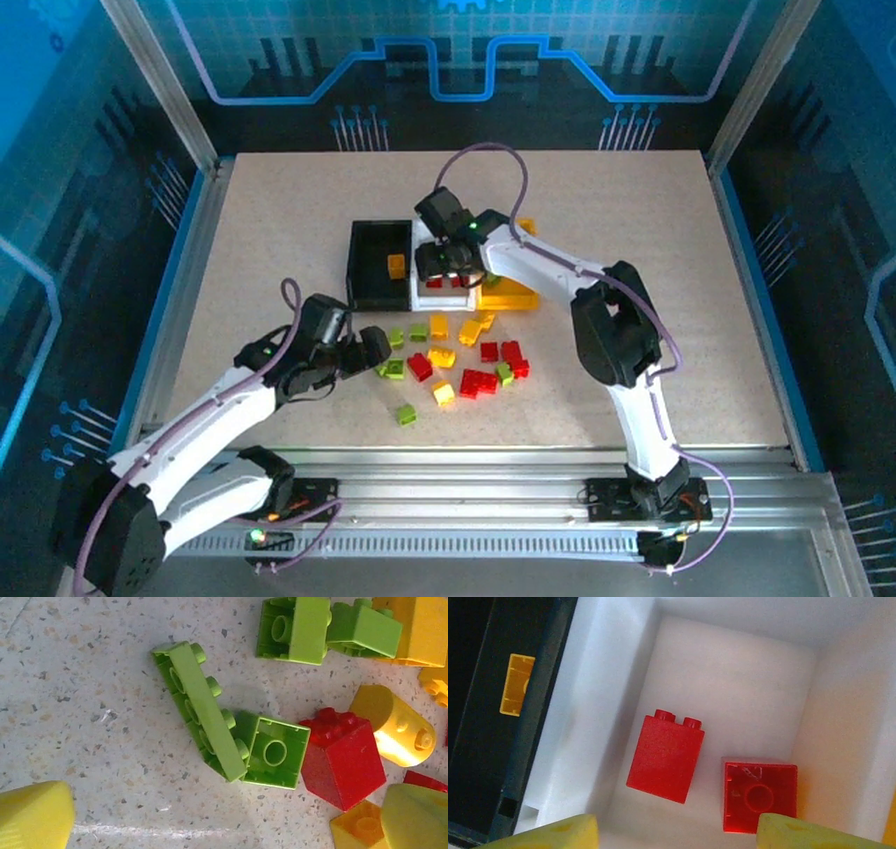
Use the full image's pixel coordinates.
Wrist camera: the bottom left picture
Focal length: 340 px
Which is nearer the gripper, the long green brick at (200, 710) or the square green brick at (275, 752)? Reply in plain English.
Of the square green brick at (275, 752) and the long green brick at (200, 710), the one the claw is nearest to is the long green brick.
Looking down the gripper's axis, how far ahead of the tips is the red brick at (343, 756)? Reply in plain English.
The forward offset of the red brick at (343, 756) from the gripper's fingertips along the gripper's pointing direction is 6.7 cm.
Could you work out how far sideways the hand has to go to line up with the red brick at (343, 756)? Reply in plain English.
With respect to the gripper tips, the lateral displacement of the red brick at (343, 756) is 5.8 cm to the right.
